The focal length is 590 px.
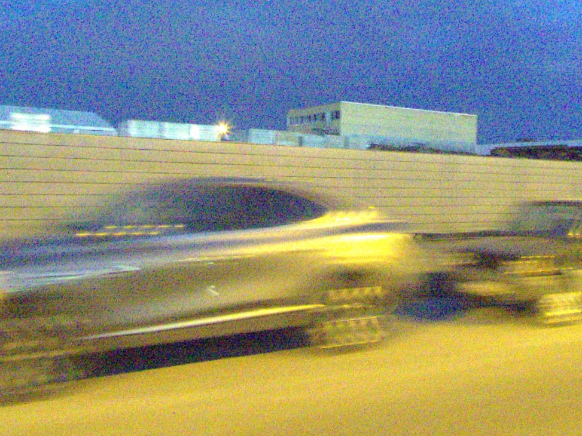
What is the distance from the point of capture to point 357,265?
5436 millimetres

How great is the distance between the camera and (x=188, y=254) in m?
4.64

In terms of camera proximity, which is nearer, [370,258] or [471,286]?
[370,258]

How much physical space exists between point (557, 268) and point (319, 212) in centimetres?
329

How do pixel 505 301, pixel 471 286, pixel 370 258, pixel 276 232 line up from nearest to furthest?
pixel 276 232
pixel 370 258
pixel 471 286
pixel 505 301

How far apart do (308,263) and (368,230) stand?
715 millimetres

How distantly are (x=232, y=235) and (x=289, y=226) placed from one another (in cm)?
58

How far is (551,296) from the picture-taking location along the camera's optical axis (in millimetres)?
6527

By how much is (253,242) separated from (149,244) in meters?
0.85

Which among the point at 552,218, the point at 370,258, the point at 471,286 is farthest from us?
the point at 552,218

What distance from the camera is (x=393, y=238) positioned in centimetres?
577

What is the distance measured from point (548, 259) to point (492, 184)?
908cm

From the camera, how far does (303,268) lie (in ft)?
16.8

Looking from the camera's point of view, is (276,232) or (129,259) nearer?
(129,259)

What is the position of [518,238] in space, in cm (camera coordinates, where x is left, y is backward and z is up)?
(-271, -683, -23)

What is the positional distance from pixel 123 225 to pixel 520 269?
13.8ft

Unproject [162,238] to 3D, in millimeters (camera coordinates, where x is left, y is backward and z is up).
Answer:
(966, -4568, -149)

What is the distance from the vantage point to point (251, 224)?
5.01 m

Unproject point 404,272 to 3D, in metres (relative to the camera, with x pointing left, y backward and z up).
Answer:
(-1.12, -5.74, -0.52)

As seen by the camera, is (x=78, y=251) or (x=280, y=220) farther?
(x=280, y=220)

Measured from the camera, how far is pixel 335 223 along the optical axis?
5342mm

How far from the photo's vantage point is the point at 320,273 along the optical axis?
5.24 metres

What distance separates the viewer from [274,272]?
502 cm
